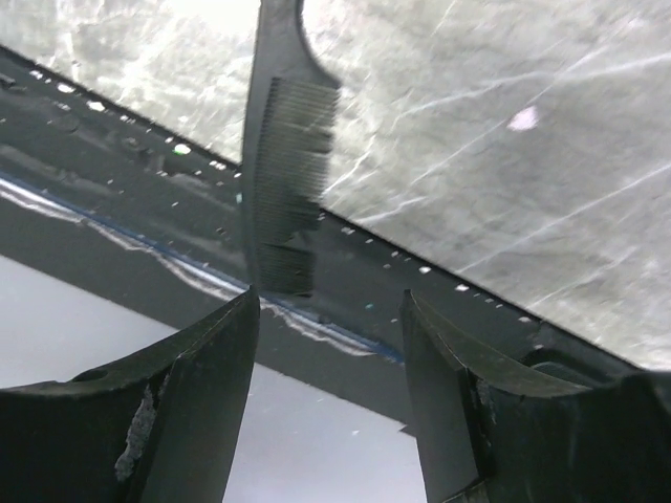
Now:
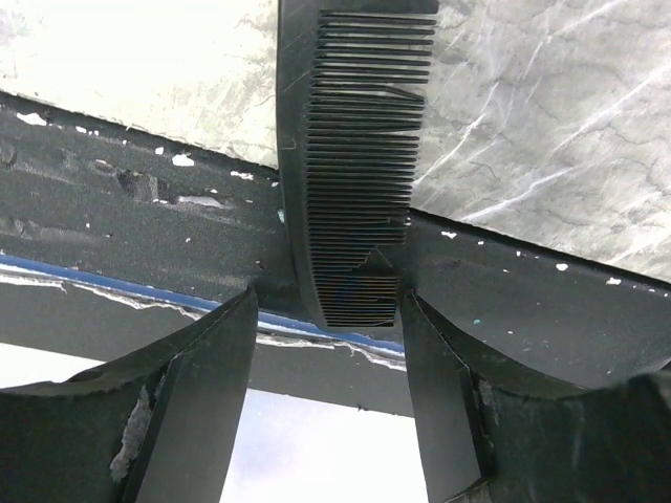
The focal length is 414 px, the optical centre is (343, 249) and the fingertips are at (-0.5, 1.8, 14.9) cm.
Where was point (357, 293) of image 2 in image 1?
[286, 267]
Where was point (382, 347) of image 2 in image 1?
[299, 314]
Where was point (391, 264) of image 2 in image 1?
[309, 248]
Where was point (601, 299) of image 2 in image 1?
[454, 302]
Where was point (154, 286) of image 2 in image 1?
[145, 235]
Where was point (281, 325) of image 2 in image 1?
[229, 283]
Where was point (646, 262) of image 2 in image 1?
[481, 276]
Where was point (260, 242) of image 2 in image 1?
[223, 215]
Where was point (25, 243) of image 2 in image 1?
[64, 187]
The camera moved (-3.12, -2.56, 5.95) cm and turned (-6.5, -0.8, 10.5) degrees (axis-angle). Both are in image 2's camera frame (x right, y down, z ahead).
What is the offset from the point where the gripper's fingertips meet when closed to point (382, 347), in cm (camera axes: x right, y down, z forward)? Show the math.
Match in image 1: (299, 314)
Lens distortion: small
Corrected for the turn = (299, 314) rotated by (6.5, 0.8, -10.5) degrees = (313, 273)
Parallax in y = 273 - 347 = -74 px
Pixels from centre = 273 - 249 = 24 px
Depth = (focal length * move down - pixels from centre * move ahead) / parallax = (414 * (-2.56) - 24 * 5.95) / (-74) = (-1059.84 - 142.8) / (-74) = -1202.64 / (-74) = 16.3 cm
Right of the camera = (x - centre x) * depth / focal length = (382 - 343) * 16.3 / 414 = 1.5 cm
Down from the camera = (y - centre y) * depth / focal length = (347 - 249) * 16.3 / 414 = 3.9 cm
Offset = (right, down, depth) - fingertips = (1.5, 3.9, 16.3) - (-0.5, 1.8, 14.9) = (2.0, 2.1, 1.4) cm
Is that point where the fingertips would close? no
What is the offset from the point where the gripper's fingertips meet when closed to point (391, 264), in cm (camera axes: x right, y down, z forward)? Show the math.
Match in image 1: (309, 248)
Lens distortion: small
Corrected for the turn = (309, 248) rotated by (6.5, 0.8, -10.5) degrees = (311, 207)
Parallax in x = 311 - 391 = -80 px
Pixels from centre = 311 - 343 = -32 px
Depth = (focal length * move right - pixels from centre * move ahead) / parallax = (414 * (-3.12) - (-32) * 5.95) / (-80) = (-1291.68 - (-190.4)) / (-80) = -1101.28 / (-80) = 13.8 cm
Right of the camera = (x - centre x) * depth / focal length = (391 - 343) * 13.8 / 414 = 1.6 cm
Down from the camera = (y - centre y) * depth / focal length = (264 - 249) * 13.8 / 414 = 0.5 cm
Offset = (right, down, depth) - fingertips = (1.6, 0.5, 13.8) - (-0.5, 1.8, 14.9) = (2.1, -1.3, -1.1) cm
Is that point where the fingertips would close? maybe
